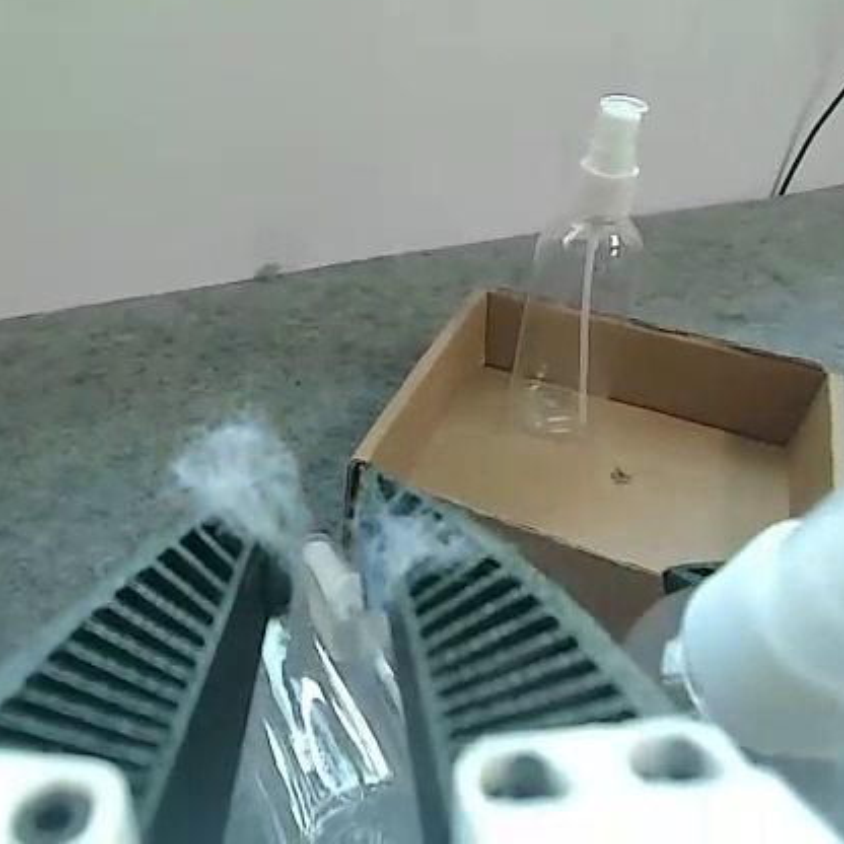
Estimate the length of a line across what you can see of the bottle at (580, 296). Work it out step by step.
Actual size ≈ 14.3 cm
Edge pixels: (553, 432), (620, 96)
Apparent size = √((620 - 553)² + (432 - 96)²) = 343 px
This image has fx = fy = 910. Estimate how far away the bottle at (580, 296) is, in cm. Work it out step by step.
Distance = focal length · actual size / apparent size = 910 · 14.3 / 343 = 37.9 cm
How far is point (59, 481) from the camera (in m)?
0.362
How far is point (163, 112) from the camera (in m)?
0.445
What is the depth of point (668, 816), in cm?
6.9
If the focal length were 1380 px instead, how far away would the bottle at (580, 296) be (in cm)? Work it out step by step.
Distance = focal length · actual size / apparent size = 1380 · 14.3 / 343 = 57.5 cm
